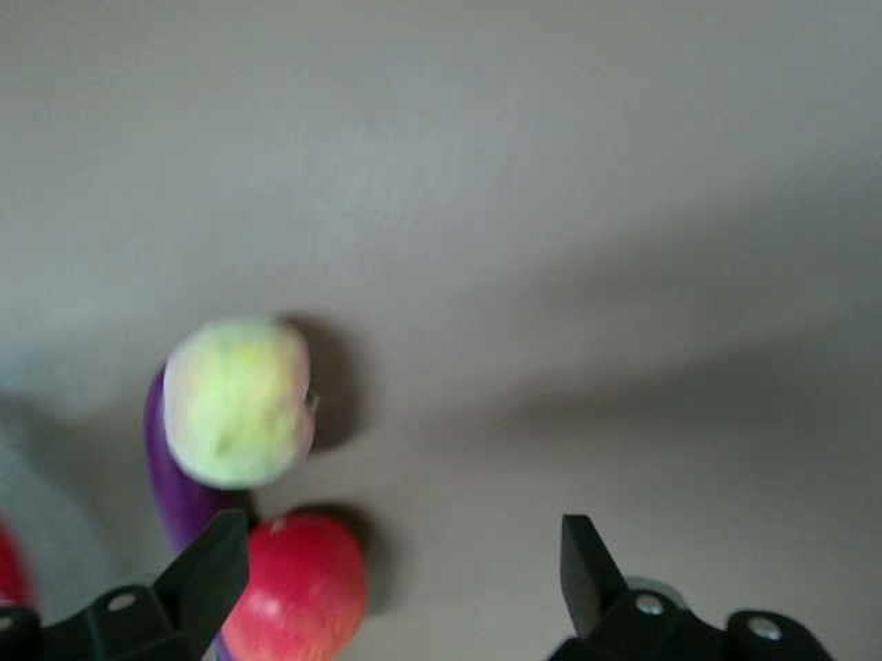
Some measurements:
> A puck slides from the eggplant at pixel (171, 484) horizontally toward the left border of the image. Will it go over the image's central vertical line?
no
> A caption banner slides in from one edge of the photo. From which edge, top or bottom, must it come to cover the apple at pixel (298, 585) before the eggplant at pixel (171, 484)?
bottom
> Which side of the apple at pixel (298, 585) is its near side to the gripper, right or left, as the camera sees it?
right
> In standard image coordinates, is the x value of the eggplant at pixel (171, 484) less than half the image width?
yes
